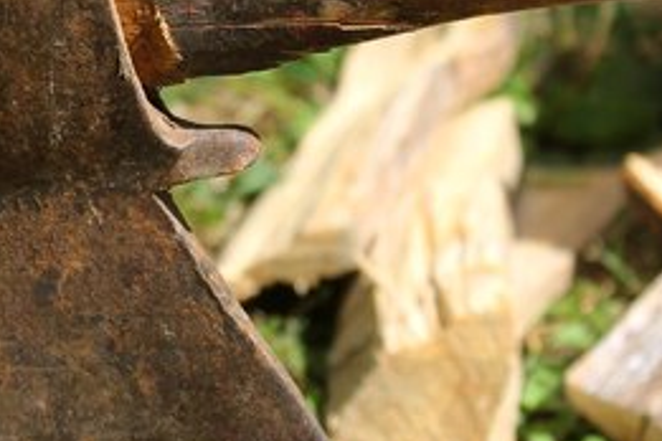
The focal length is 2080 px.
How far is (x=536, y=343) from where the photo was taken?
3850 mm

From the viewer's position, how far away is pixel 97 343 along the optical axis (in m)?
2.32

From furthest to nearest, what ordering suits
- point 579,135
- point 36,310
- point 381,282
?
point 579,135 > point 381,282 > point 36,310

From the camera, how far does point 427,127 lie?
409 cm

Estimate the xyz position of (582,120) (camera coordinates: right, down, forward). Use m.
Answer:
(0.53, -0.21, 4.41)

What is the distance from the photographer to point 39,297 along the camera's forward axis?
7.55 feet

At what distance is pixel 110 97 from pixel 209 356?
1.02ft

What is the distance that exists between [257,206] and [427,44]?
0.59 meters

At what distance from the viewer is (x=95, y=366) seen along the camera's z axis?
2.32 metres

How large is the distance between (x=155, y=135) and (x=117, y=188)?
0.08 metres

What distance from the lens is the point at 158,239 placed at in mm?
2283

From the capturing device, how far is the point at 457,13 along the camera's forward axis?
2364 mm

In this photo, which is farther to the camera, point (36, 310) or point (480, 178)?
point (480, 178)

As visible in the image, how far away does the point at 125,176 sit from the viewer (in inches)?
89.4

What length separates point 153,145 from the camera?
2.25 m

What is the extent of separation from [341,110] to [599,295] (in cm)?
65

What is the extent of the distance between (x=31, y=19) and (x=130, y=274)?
0.31 m

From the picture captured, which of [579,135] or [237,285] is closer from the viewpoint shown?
[237,285]

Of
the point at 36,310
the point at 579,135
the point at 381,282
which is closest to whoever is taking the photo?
the point at 36,310

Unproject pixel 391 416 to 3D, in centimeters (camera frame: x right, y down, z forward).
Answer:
(10, 32, 345)

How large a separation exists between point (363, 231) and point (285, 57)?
1346 millimetres

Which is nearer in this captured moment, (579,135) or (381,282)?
(381,282)

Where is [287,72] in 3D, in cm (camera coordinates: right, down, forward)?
(-9, -32, 452)
